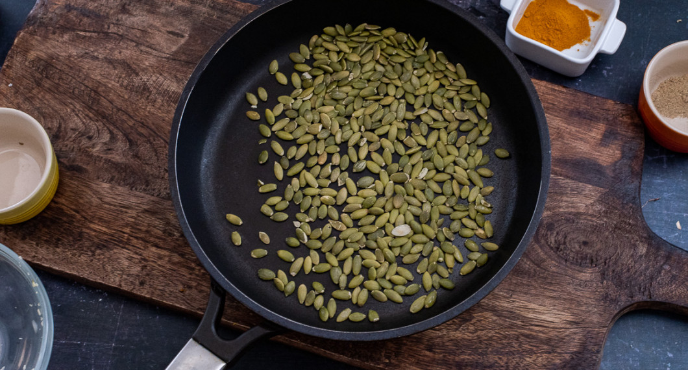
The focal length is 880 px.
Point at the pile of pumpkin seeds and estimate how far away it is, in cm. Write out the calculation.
Location: (388, 162)
Edges: (367, 24), (378, 319)
Span in the image = sqrt((378 - 367)**2 + (319 - 24)**2) = 295 px
Physical span ~ 22.4 cm
Distance = focal length * physical span / span in the image = 880 * 22.4 / 295 = 66.8 cm
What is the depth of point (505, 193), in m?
0.667
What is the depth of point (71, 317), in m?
0.686
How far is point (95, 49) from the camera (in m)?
0.697
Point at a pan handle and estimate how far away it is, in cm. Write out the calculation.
Location: (214, 344)
Edges: (167, 367), (270, 322)
Span in the image = sqrt((270 - 167)**2 + (367 - 322)**2) = 112 px
Physical span ~ 7.4 cm
Distance = focal length * physical span / span in the image = 880 * 7.4 / 112 = 58.1 cm
